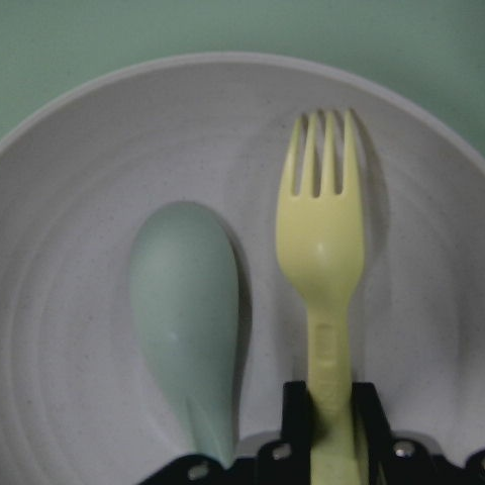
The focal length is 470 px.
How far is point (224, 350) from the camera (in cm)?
15.5
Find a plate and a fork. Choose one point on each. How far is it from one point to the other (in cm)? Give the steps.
Plate: at (464, 337), depth ≈ 15.0 cm
Fork: at (319, 226), depth ≈ 14.2 cm
Offset across the image ≈ 5.8 cm
Depth offset = 15.0 - 14.2 = 0.8 cm
Total distance = √(offset across the image² + depth offset²) = √(5.8² + 0.8²) = 5.9 cm
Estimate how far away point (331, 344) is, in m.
0.145
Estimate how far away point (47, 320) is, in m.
0.158
